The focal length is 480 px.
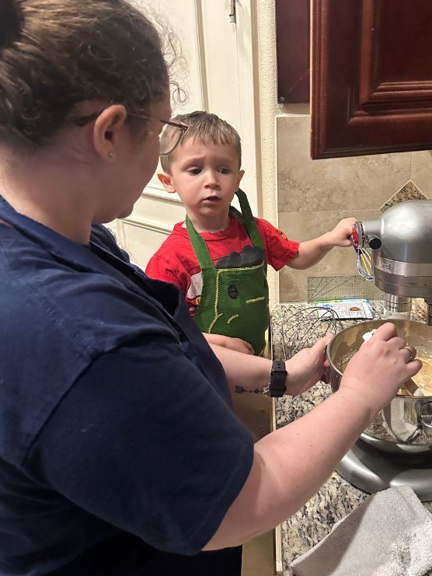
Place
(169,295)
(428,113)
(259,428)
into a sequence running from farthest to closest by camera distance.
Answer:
(259,428), (428,113), (169,295)

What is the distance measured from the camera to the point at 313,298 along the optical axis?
1.38 metres

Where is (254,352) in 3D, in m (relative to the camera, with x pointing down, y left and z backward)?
(0.16, -0.10, -1.19)

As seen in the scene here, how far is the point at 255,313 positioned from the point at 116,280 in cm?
74

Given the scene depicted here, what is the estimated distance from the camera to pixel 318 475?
466 mm

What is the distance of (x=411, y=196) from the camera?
125cm

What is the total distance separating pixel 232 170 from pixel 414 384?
24.6 inches

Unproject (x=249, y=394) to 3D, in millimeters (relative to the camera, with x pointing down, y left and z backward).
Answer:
(250, -79, -1131)

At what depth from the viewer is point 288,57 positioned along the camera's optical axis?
3.87 feet

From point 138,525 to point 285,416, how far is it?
0.56 metres

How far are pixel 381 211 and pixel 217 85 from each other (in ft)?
2.49

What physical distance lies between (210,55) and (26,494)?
158cm

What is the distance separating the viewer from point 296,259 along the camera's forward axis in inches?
49.6

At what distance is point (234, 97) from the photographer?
1.61 m

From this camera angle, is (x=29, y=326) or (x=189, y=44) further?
(x=189, y=44)

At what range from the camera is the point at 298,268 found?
1.28 metres

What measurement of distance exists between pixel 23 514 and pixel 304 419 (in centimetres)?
28

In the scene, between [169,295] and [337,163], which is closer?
[169,295]

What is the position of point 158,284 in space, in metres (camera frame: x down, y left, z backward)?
(0.00, 0.07, -0.60)

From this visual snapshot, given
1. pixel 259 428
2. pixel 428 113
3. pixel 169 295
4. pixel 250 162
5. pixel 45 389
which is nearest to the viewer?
pixel 45 389

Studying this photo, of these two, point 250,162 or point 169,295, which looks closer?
point 169,295

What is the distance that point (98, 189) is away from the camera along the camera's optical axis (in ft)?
1.45

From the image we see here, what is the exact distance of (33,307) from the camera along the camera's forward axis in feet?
1.17
